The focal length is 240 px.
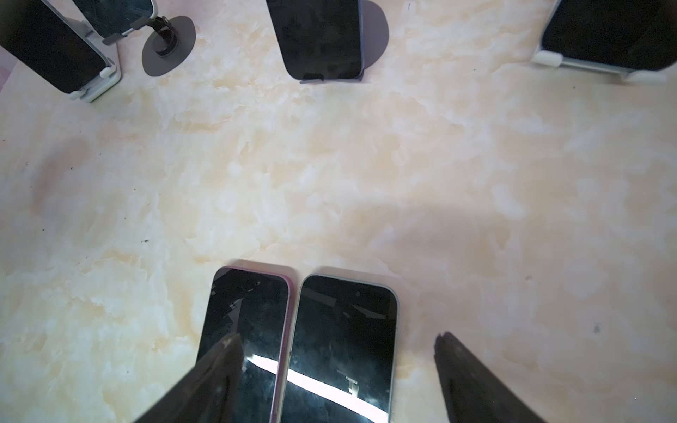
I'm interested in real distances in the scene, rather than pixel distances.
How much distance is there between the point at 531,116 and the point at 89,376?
424mm

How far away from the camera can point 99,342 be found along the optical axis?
223mm

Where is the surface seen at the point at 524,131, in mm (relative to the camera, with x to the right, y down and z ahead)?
(136, -54, 171)

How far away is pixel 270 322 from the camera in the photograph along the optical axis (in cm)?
17.5

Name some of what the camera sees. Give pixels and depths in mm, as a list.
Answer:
- pale stand (546,57): 158 mm
- dark central stand (377,30): 225 mm
- grey-edged phone (346,330): 161 mm
- pink-edged phone (249,322): 179 mm

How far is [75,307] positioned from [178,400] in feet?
0.942

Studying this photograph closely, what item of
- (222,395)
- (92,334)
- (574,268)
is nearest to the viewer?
(222,395)

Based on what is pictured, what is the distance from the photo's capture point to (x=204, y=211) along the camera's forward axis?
0.228 metres

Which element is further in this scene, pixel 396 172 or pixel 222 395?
pixel 396 172

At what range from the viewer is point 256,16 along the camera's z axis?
0.275 metres

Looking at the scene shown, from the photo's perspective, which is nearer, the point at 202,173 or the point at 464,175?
the point at 464,175

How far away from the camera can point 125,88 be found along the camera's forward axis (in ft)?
1.006

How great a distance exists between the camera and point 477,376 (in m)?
0.070

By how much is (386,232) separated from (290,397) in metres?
0.125

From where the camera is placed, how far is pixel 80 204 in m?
0.275

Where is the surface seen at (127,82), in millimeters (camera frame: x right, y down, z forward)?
(-271, -158, 309)

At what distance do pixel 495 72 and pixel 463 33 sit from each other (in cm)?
4.5

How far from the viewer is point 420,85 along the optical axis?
201 mm
